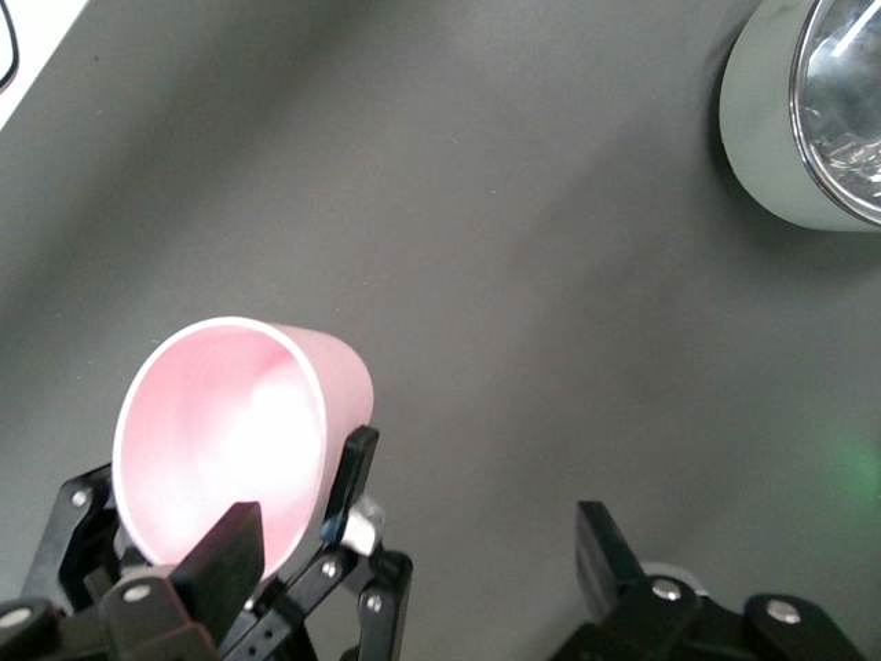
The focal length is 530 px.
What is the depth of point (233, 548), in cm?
13.0
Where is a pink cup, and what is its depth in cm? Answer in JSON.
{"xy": [242, 409], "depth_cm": 23.3}
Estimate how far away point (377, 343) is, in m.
0.58
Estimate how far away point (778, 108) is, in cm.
41.6
